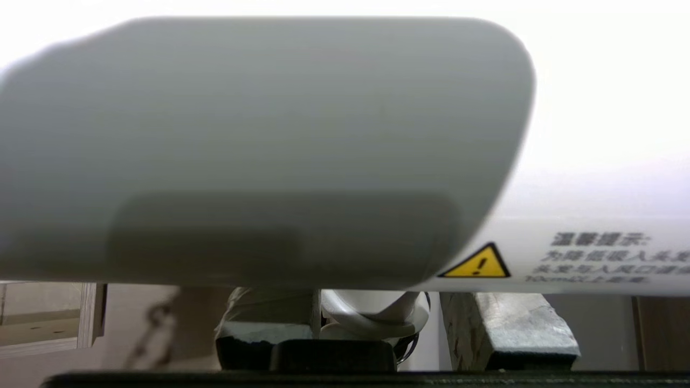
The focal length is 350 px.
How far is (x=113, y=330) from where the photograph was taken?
61.6 cm

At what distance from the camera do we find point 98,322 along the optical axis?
55.3 cm

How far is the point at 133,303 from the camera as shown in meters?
0.638

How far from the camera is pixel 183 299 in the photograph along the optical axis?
68.1 cm

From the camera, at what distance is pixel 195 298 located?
2.269ft

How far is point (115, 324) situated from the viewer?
2.033ft

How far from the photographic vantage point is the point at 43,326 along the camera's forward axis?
0.553m

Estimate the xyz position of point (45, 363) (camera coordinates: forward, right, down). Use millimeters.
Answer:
(549, -470, 267)

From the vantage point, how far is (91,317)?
525mm

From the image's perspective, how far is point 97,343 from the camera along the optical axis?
60.2 centimetres
